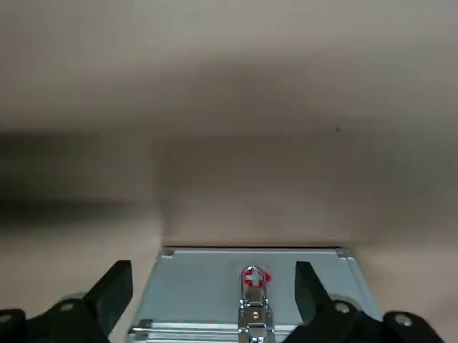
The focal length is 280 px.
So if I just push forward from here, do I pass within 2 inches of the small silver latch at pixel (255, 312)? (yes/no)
no
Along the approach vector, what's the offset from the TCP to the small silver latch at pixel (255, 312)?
100 millimeters
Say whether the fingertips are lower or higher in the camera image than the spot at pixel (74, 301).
higher
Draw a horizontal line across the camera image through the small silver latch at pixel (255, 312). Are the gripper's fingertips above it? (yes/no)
yes
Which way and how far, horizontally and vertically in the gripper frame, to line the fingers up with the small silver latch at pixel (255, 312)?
31 millimeters to the right, 96 millimeters down
